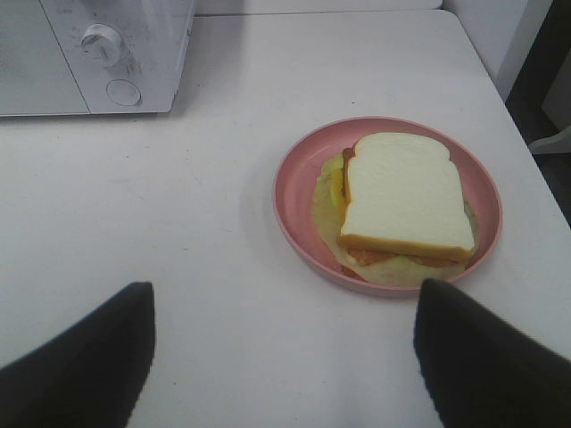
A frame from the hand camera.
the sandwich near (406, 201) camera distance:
15.0 inches
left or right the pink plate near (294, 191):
right
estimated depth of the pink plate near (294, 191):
17.4 inches
